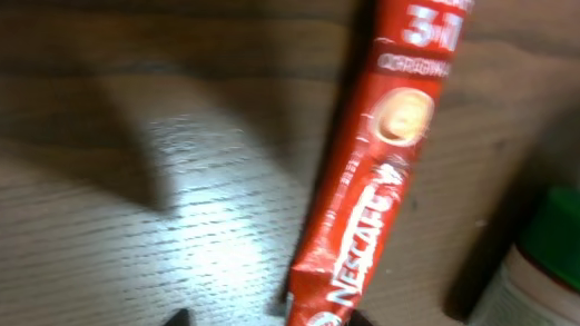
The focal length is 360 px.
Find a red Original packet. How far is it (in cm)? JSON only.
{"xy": [389, 115], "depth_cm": 10.1}
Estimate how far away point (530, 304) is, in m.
0.132
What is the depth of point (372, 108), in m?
0.101
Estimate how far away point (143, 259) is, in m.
0.118
